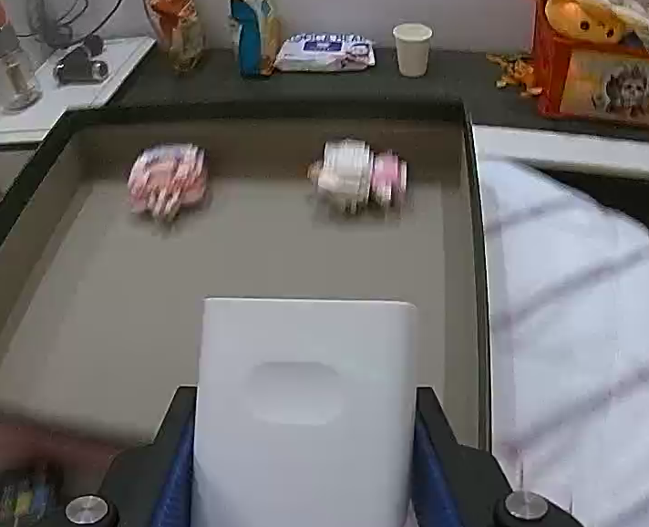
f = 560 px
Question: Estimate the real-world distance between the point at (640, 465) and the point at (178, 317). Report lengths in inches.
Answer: 9.9

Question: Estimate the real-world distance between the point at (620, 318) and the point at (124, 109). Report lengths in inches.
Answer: 13.5

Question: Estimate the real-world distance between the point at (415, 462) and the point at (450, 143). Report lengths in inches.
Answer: 10.9

